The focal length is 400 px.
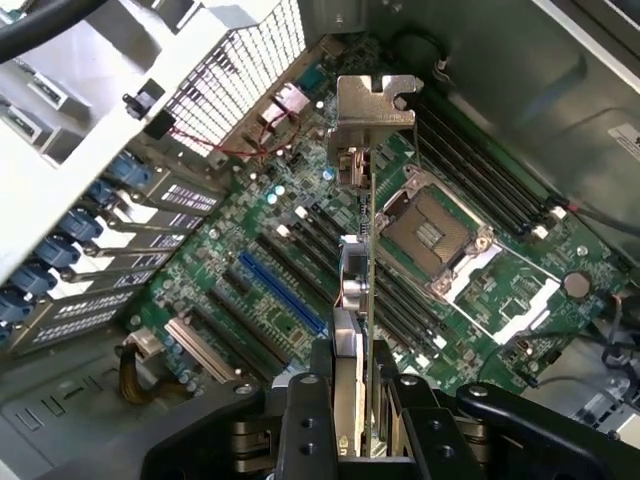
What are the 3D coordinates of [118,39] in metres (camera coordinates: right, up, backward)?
(-0.174, 0.178, -0.337)

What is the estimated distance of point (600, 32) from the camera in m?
0.169

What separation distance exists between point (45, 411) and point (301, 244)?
7.80 inches

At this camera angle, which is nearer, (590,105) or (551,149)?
(590,105)

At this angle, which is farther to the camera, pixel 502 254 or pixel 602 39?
pixel 502 254

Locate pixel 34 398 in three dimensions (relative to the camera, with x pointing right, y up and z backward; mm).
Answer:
(-165, -89, -225)

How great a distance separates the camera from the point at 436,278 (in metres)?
0.313

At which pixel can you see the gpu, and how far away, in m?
[354, 284], 0.154 m

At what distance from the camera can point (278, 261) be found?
318 millimetres

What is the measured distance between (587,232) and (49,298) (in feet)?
1.251

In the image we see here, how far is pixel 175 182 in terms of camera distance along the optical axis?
0.235 metres

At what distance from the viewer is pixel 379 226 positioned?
31.6 cm

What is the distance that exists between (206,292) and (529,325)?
0.787 ft

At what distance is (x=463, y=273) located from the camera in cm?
30.9

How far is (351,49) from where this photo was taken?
325mm

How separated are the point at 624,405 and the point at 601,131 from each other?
22.4 centimetres

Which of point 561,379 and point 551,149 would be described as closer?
point 551,149

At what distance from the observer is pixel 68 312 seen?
0.820ft
